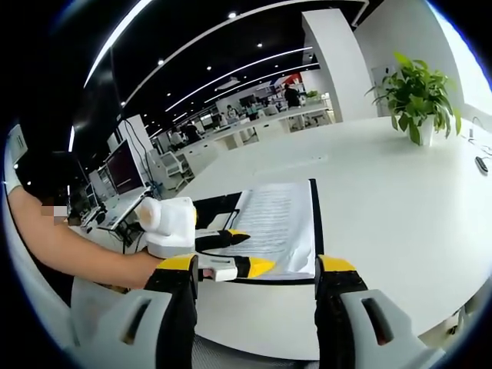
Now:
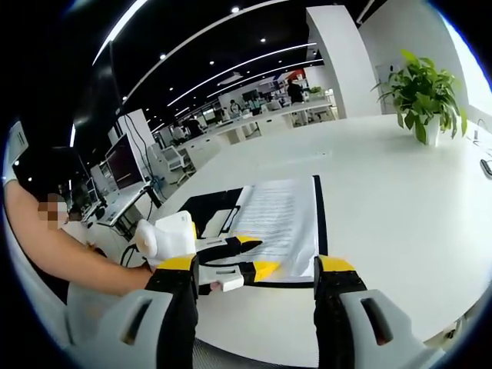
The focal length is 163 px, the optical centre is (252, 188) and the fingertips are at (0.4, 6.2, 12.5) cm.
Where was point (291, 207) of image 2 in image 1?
[288, 209]
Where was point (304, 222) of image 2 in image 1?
[300, 222]
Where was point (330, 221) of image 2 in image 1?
[326, 221]
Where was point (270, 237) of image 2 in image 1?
[267, 237]
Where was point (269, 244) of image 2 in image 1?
[266, 243]
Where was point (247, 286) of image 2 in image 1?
[248, 284]
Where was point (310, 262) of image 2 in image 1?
[308, 260]
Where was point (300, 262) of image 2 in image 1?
[297, 259]
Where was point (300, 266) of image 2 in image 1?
[298, 263]
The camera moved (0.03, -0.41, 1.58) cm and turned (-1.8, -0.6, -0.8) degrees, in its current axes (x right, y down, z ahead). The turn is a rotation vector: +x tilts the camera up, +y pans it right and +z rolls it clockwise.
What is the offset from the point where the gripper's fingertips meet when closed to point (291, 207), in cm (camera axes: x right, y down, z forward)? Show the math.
Same point in image 1: (288, 209)
Lens distortion: small
Corrected for the turn = (288, 209) rotated by (1.8, 0.6, 0.8) degrees = (289, 204)
Shift in y = 204 - 207 = -3 px, too small to triangulate
Depth ~ 35.0 cm
Right of the camera ~ 8.7 cm
Down from the camera ~ 4.4 cm
Offset = (right, down, depth) - fingertips = (8.7, 4.4, 35.0) - (0.4, 6.2, 12.5) = (8.3, -1.8, 22.5) cm
Would closing now pinch that exact spot? no
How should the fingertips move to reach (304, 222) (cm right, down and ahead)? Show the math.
Same point in image 1: (300, 222)
Lens distortion: small
Corrected for the turn = (300, 222) rotated by (1.8, 0.6, 0.8) degrees = (301, 217)
Shift in y = 217 - 222 = -5 px, too small to triangulate
Depth ~ 29.5 cm
Right of the camera ~ 10.0 cm
Down from the camera ~ 6.6 cm
Offset = (right, down, depth) - fingertips = (10.0, 6.6, 29.5) - (0.4, 6.2, 12.5) = (9.6, 0.4, 17.0) cm
Would closing now pinch that exact spot? no
